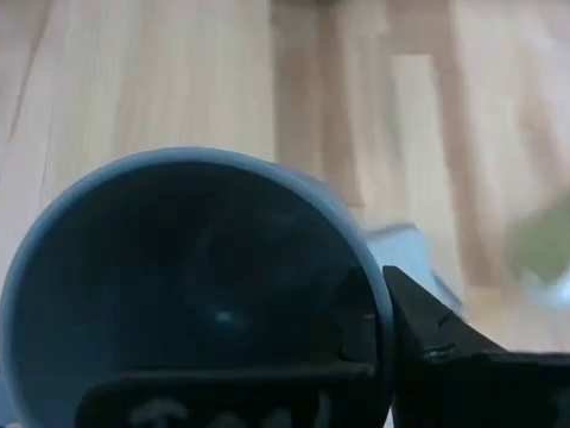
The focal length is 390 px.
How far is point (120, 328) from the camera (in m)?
0.116
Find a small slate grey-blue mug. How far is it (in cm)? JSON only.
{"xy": [188, 256], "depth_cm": 13.7}
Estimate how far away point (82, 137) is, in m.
0.384
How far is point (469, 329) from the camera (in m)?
0.069
